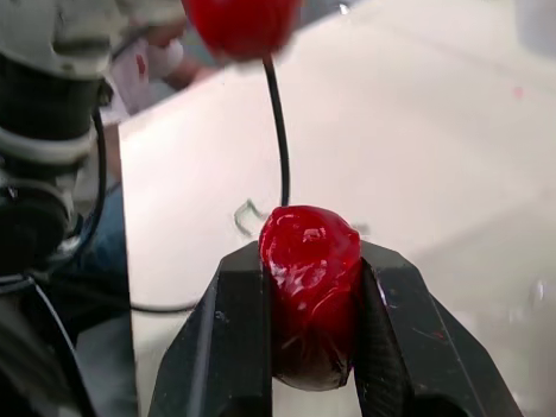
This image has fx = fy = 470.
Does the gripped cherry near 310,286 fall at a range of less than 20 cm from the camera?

yes

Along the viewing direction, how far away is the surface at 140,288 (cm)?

40.3 cm

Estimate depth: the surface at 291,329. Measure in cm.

7.5 cm

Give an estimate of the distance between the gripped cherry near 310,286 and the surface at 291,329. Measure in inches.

0.3 in

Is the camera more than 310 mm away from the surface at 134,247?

yes

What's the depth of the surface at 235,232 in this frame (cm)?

40.4 cm

